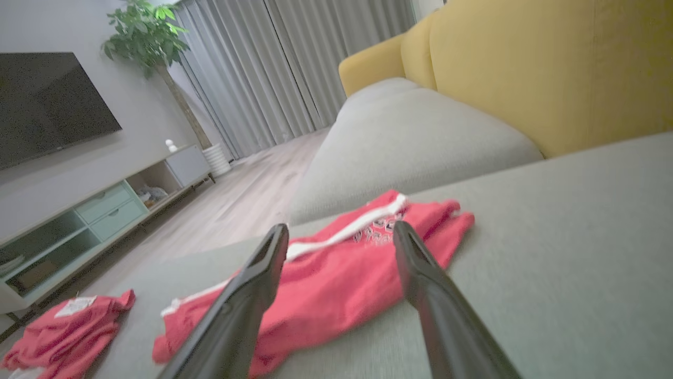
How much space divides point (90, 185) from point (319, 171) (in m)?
2.440

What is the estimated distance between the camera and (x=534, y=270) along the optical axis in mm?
196

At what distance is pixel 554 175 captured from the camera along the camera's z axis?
30.3cm

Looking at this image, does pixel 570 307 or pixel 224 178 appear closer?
pixel 570 307

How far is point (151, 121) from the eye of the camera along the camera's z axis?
2.788 metres

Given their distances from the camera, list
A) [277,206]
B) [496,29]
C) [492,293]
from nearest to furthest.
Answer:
[492,293], [496,29], [277,206]

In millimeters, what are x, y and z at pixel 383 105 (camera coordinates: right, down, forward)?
(216, -488, 1198)

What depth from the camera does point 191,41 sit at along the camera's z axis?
326.3 centimetres

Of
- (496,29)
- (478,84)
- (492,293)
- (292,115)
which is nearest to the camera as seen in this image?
(492,293)

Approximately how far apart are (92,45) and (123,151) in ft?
3.464

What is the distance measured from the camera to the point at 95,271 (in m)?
1.885

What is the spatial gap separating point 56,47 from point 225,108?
1.776 meters

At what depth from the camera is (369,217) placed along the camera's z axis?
0.315m

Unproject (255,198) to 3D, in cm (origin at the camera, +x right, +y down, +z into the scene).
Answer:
(-61.0, -9.3, 194.4)

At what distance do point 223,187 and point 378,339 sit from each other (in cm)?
275.8

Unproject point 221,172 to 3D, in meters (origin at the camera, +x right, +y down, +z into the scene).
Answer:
(-1.432, -0.482, 3.222)

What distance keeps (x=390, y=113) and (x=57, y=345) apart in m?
1.040

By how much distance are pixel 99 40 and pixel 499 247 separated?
3720mm

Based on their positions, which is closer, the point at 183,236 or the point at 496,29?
the point at 496,29

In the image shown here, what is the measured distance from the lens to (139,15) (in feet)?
8.313

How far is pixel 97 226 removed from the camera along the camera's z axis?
69.36 inches

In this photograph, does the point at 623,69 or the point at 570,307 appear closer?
the point at 570,307

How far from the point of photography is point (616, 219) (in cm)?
21.0
